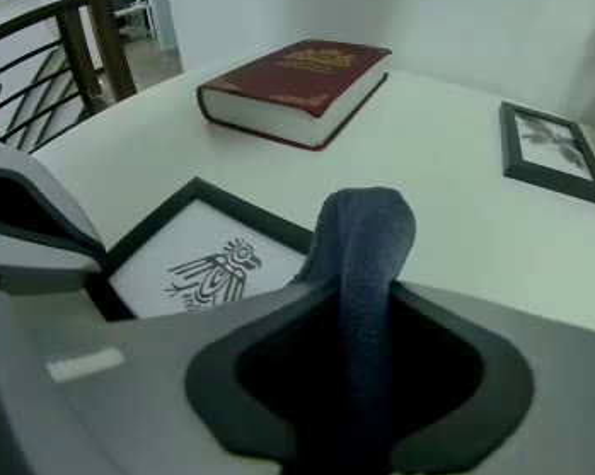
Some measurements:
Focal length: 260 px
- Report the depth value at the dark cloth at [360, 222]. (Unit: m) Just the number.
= 0.113
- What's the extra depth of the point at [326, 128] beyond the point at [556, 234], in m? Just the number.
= 0.084
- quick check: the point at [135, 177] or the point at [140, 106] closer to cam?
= point at [135, 177]
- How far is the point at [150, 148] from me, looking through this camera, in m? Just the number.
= 0.266
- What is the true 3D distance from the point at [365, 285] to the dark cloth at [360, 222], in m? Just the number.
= 0.028
